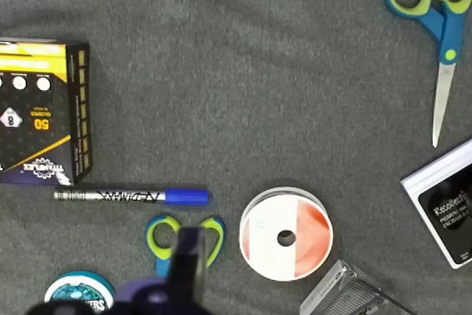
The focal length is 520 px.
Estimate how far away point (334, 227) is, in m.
0.584
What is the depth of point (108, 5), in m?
0.500
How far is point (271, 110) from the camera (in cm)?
53.9
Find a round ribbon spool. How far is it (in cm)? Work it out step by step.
Position in the image: (285, 225)
Edge pixels: (239, 234), (333, 234)
Apparent size = 333 − 239 = 94 px
True size ≈ 10.1 cm
Distance from the camera = focal length × true size ÷ apparent size = 520 × 10.1 ÷ 94 = 55.9 cm
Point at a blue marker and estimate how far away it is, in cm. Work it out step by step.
Position in the image: (172, 196)
Edge pixels: (53, 196), (209, 197)
Apparent size = √((209 − 53)² + (197 − 196)²) = 156 px
True size ≈ 16.8 cm
Distance from the camera = focal length × true size ÷ apparent size = 520 × 16.8 ÷ 156 = 56.0 cm
